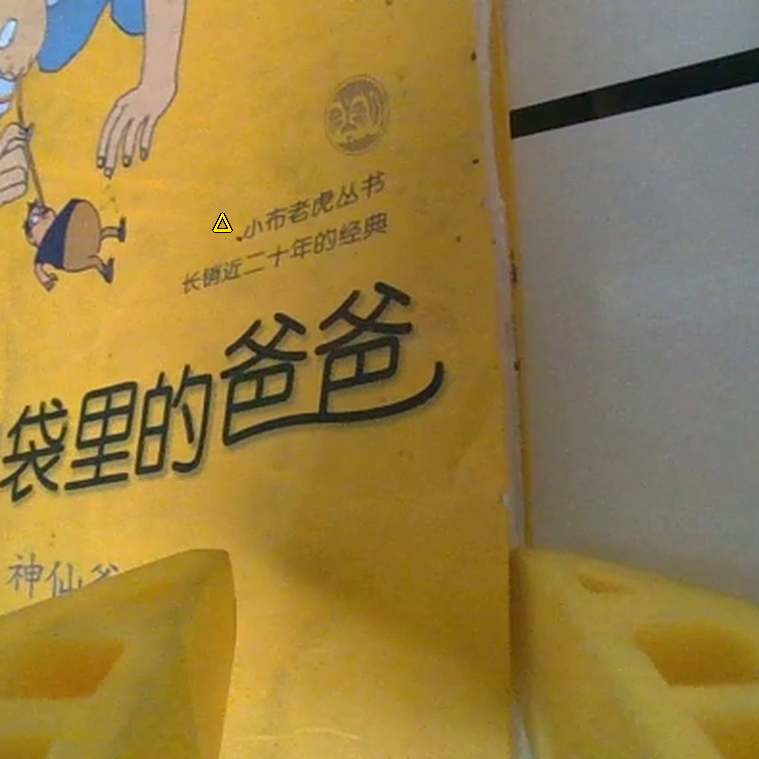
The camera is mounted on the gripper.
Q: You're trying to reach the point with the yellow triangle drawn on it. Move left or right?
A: I'd say left.
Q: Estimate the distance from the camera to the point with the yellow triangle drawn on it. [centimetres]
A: That's 10.9 centimetres.
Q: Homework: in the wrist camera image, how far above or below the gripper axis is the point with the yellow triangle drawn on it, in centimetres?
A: 3.4 centimetres up in the wrist view.
